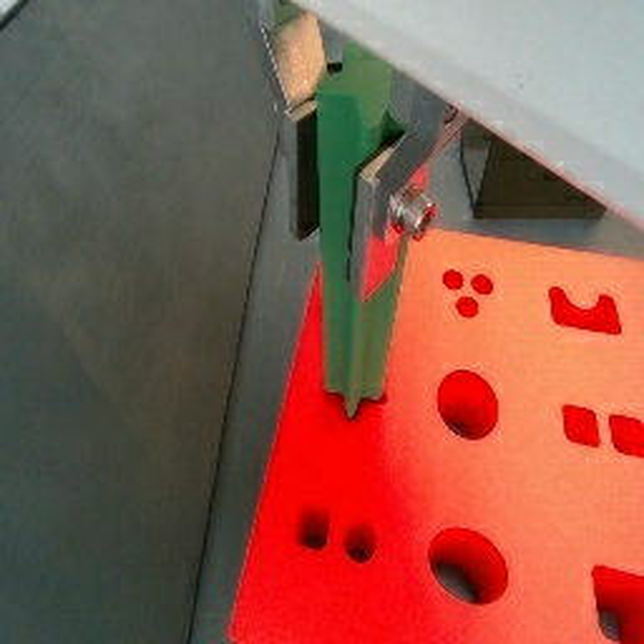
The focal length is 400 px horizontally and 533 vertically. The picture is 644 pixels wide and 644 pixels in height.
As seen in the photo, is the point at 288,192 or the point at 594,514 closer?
the point at 594,514

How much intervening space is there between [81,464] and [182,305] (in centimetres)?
10.7

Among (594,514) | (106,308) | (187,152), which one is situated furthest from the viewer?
(187,152)

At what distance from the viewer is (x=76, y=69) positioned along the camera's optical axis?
0.282 metres

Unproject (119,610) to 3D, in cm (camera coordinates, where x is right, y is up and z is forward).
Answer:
(-10.2, -11.2, 20.3)

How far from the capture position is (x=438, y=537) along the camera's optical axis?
20.3 cm

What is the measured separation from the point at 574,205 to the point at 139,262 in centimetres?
37.9

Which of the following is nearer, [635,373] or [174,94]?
[635,373]

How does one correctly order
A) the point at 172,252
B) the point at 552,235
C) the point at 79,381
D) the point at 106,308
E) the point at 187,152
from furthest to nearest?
1. the point at 552,235
2. the point at 187,152
3. the point at 172,252
4. the point at 106,308
5. the point at 79,381

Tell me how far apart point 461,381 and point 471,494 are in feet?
0.190

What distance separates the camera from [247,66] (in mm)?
448

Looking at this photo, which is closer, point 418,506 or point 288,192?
point 418,506

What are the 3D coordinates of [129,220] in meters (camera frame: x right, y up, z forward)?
(-0.131, 0.056, 0.277)

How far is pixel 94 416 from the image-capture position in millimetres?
222

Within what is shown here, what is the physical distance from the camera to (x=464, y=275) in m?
0.280

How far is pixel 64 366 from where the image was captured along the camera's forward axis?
21.8 centimetres

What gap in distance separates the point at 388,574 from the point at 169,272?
21.0cm

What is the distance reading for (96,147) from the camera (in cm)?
27.5

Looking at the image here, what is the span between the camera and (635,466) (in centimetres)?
21.0

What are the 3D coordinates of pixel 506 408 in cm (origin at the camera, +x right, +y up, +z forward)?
(11.3, -3.7, 23.0)

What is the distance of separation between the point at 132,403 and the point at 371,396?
145mm

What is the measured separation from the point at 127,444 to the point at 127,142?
0.564ft

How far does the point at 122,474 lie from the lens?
0.735 feet
